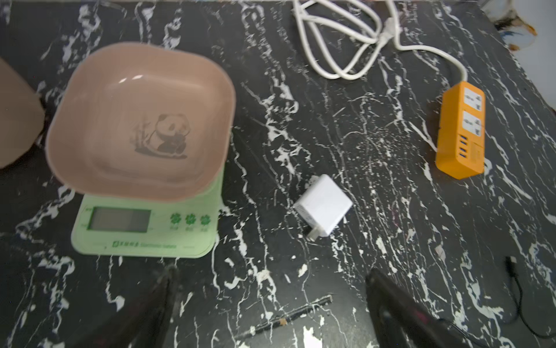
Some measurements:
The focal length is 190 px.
| axial distance tip to the electronic scale near (x=144, y=231) (cm) | 8 |
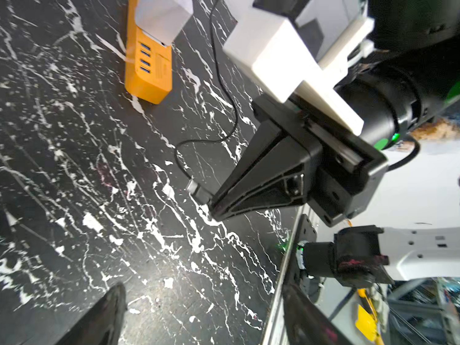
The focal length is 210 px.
| axial distance tip to the orange strip near (x=148, y=73) (cm) | 21 |
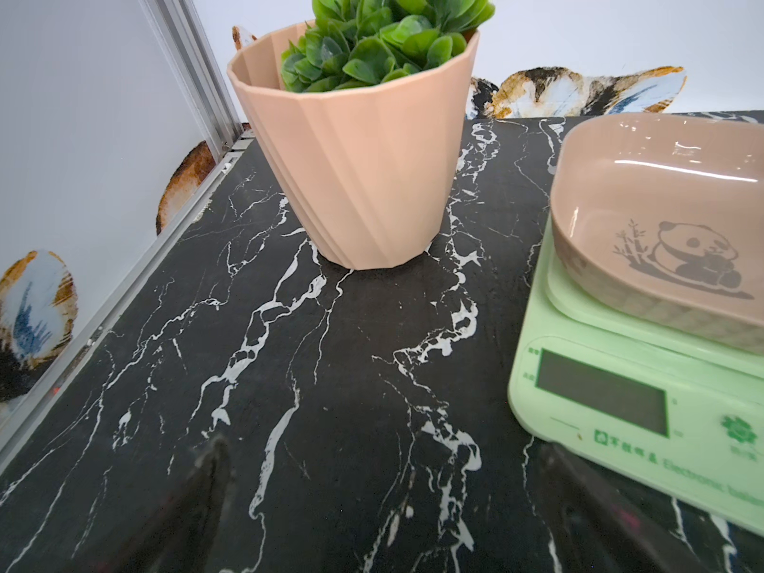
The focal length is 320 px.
| axial distance tip to the pink plant pot near (x=359, y=164) (cm) | 10 |
